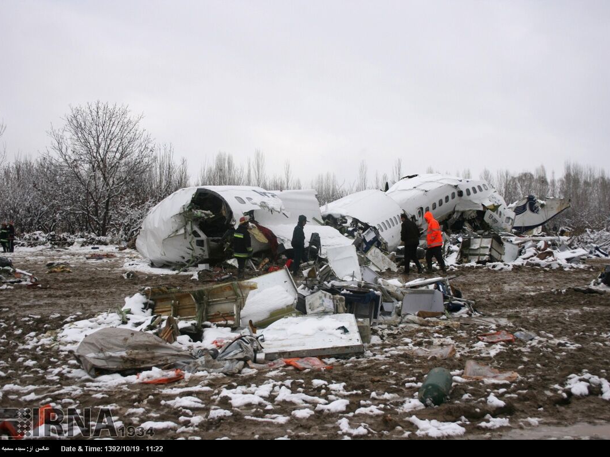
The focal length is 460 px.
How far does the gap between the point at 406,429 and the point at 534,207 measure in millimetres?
24195

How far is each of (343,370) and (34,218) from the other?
28346mm

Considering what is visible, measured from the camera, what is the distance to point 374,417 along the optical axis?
363 cm

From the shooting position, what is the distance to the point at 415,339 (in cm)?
620

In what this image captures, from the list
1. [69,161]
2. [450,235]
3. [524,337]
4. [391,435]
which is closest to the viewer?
[391,435]

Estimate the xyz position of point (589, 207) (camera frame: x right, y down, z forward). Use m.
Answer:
(26.16, -1.92, 42.31)

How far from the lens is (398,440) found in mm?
3192

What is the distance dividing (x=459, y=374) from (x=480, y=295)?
5.43 meters

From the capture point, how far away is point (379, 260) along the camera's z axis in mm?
13468

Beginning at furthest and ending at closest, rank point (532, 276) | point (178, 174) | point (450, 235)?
point (178, 174)
point (450, 235)
point (532, 276)

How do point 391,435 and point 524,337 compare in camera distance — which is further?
point 524,337

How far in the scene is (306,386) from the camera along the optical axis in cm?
436

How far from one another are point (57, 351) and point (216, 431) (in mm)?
3361

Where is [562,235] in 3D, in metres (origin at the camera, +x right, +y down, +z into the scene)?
(13.92, 0.36, 24.83)

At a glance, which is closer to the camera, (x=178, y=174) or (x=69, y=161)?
(x=69, y=161)

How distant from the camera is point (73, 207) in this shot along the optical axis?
26.6 meters

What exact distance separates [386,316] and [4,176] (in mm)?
35830

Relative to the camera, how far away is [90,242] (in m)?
24.4

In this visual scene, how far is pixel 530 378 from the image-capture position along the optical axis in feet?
14.7

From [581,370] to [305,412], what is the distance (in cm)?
295

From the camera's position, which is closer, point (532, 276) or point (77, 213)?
point (532, 276)

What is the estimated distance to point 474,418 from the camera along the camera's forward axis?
3599 millimetres

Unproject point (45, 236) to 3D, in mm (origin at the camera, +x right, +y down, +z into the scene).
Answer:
(-14081, 452, 25106)
